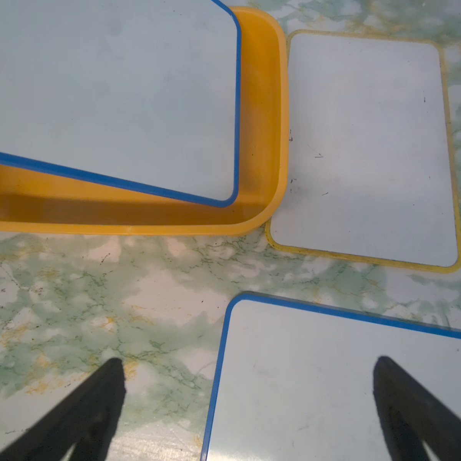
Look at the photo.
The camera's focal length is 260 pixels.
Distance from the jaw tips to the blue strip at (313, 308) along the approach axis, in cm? 14.2 cm.
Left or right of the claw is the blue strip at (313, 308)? Right.
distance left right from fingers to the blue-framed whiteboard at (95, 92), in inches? Left by 4.7 in.
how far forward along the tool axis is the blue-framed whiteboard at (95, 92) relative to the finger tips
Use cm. 17.0 cm.
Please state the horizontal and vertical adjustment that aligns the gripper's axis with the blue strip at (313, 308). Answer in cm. Right by 7.6 cm, down by 10.1 cm.
